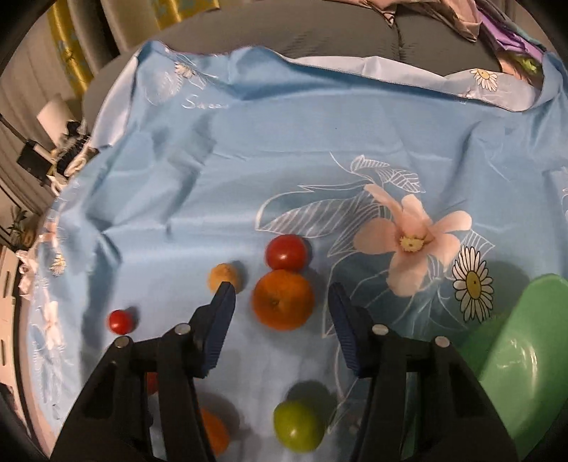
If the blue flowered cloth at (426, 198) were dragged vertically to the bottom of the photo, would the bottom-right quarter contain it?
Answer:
Yes
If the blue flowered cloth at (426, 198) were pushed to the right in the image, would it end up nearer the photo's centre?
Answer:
No
